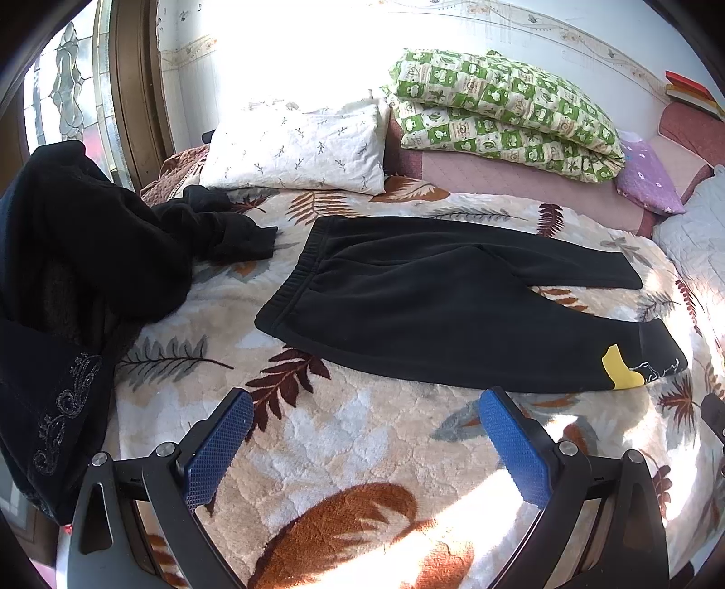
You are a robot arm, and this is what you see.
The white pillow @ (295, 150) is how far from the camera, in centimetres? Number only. 44.9
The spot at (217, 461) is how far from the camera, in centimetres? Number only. 7.3
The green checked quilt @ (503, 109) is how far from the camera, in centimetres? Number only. 34.7
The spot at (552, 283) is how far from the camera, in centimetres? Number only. 31.8
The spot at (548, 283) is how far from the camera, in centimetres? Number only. 31.8
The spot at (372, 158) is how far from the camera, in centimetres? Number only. 46.8
